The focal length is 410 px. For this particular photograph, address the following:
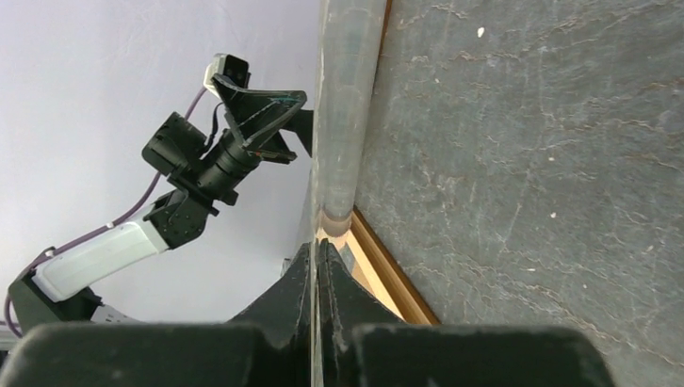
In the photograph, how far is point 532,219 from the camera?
0.643ft

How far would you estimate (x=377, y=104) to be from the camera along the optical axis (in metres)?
0.44

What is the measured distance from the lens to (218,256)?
0.92 meters

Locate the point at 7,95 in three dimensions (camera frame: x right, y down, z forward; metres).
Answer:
(-0.606, -0.178, 0.706)

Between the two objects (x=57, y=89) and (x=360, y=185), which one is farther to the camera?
(x=57, y=89)

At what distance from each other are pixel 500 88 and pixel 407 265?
0.15 meters

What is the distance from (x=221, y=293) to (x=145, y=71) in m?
0.53

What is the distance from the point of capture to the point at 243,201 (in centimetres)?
87.1

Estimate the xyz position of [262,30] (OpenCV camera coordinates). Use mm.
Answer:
(-145, -295, 739)

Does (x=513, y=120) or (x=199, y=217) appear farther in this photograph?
(x=199, y=217)

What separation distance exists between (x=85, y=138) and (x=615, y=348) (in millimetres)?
868

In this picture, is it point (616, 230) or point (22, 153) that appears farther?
point (22, 153)

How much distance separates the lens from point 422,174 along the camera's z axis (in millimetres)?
315

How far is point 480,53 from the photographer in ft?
0.85

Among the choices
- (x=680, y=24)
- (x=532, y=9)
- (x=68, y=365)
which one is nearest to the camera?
(x=68, y=365)

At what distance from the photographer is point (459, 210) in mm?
258

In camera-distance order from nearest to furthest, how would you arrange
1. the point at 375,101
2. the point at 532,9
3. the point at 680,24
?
the point at 680,24
the point at 532,9
the point at 375,101

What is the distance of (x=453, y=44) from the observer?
0.29 m

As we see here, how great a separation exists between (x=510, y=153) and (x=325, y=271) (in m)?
0.15

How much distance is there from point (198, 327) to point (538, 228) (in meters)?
0.19

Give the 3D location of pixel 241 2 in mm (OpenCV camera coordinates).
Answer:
(-177, -335, 713)

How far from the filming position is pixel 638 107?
0.15 m

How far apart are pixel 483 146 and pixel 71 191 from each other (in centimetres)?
84.3
